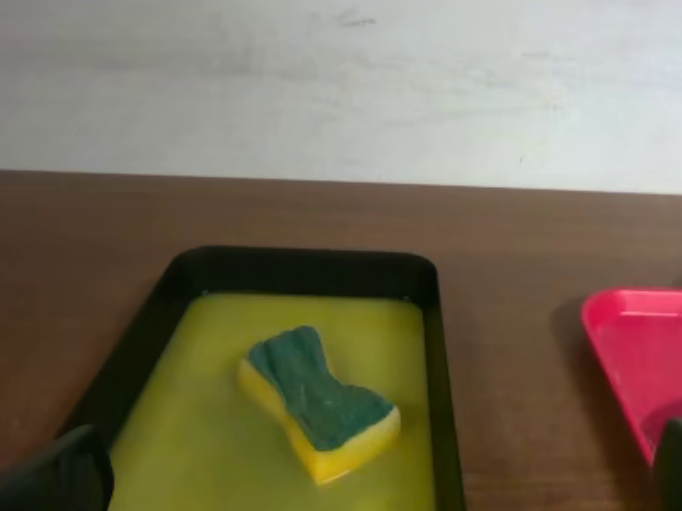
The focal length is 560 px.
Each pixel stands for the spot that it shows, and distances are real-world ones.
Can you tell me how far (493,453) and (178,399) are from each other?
0.600 ft

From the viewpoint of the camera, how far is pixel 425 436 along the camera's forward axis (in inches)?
11.98

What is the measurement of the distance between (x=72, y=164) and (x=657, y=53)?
0.625 metres

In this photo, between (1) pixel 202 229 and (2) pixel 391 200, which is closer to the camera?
(1) pixel 202 229

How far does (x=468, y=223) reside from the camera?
532mm

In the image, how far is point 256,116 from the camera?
1.927 feet

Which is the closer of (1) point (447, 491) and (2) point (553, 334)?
(1) point (447, 491)

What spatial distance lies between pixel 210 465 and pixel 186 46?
419 mm

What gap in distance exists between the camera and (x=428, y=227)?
20.80 inches

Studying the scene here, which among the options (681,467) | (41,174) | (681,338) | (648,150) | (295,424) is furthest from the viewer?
(41,174)

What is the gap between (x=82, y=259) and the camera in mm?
477

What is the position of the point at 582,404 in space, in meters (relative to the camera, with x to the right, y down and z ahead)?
(0.149, 0.092, 0.328)

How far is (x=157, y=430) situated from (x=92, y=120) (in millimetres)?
411

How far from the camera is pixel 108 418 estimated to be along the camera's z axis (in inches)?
11.87

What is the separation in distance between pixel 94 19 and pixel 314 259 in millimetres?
346

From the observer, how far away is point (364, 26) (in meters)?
0.532

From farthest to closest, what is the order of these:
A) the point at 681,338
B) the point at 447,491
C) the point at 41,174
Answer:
the point at 41,174
the point at 681,338
the point at 447,491

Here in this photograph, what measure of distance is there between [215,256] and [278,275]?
0.048 metres

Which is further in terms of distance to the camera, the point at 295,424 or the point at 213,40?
the point at 213,40

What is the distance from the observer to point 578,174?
1.944 feet

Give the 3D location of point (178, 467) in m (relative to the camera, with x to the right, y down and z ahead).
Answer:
(-0.083, 0.109, 0.289)

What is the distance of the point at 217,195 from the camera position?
0.589 m

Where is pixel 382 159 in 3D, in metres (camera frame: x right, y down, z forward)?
(0.046, -0.105, 0.601)
